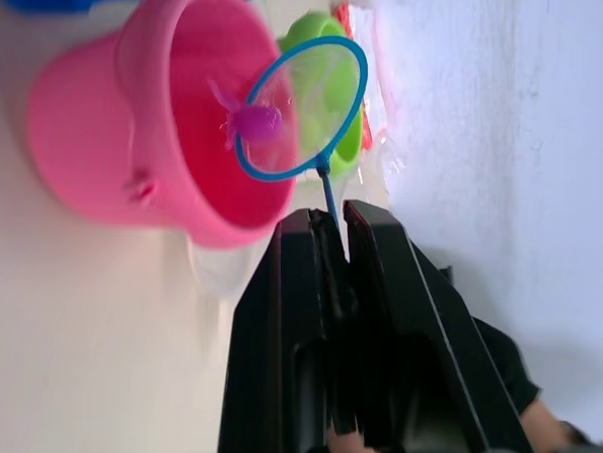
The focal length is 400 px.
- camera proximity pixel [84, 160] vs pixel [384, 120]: Pixel [84, 160].
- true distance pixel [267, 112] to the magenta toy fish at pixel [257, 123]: 0.009 meters.
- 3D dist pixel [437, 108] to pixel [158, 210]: 0.655 meters.
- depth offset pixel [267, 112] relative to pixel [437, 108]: -0.535 meters.
